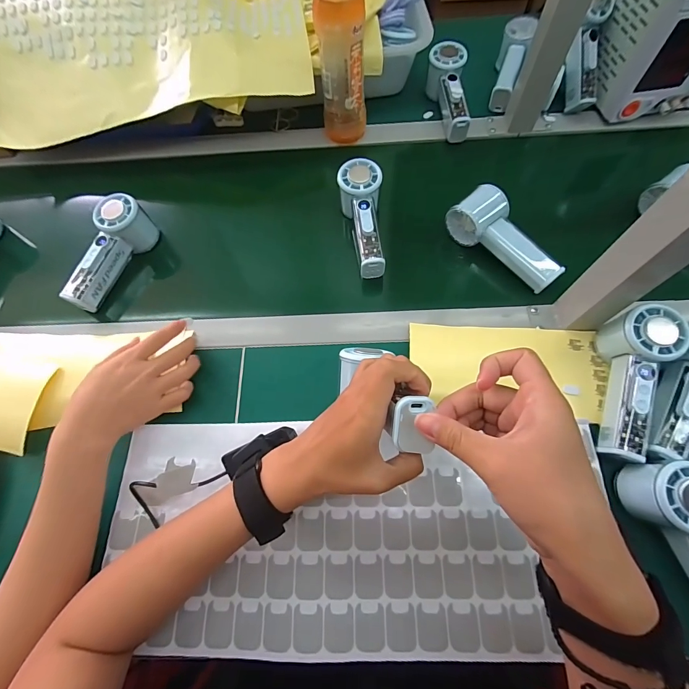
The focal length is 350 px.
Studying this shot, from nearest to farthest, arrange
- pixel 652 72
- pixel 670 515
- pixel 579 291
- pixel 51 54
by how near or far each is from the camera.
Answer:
pixel 670 515 < pixel 579 291 < pixel 652 72 < pixel 51 54

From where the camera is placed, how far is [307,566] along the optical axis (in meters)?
0.315

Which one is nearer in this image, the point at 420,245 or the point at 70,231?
the point at 70,231

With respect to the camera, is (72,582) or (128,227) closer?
(72,582)

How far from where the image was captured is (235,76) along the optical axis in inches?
18.57

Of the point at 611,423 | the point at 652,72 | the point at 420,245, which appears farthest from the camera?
the point at 420,245

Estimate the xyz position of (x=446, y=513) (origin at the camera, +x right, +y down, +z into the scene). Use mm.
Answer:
(97, 161, 332)

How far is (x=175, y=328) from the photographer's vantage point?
39.2 cm

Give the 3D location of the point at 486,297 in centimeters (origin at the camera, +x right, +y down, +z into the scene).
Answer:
(34.5, -11.3, 84.3)

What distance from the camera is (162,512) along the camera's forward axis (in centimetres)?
34.7

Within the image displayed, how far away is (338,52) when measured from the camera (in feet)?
1.430

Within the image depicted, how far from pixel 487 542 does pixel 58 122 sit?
766 millimetres

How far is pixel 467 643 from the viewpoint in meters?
0.294

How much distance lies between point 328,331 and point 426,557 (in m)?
0.266

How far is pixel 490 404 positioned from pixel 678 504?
20.4 cm

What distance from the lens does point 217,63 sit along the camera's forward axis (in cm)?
47.6

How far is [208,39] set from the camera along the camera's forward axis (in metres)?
0.484

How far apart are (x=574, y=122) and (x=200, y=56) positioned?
1.852ft

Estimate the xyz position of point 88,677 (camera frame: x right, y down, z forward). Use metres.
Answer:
(-0.167, 0.218, 0.227)

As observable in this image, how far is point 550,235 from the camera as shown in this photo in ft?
2.513

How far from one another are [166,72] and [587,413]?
2.281 feet

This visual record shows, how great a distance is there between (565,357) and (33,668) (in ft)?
1.729

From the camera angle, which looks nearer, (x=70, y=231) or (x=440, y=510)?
(x=440, y=510)
